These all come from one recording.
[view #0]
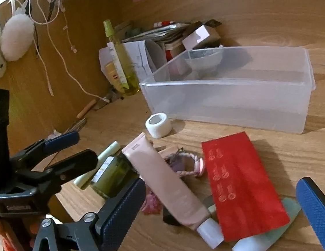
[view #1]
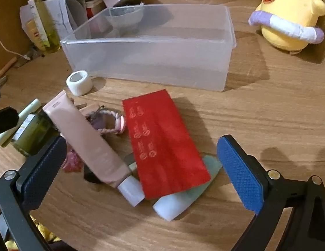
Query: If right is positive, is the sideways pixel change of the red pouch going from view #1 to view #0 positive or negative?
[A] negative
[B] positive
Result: B
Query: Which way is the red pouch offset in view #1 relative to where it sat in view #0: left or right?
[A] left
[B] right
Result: A
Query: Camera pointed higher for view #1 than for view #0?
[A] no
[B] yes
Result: A
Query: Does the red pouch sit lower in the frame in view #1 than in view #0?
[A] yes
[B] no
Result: B
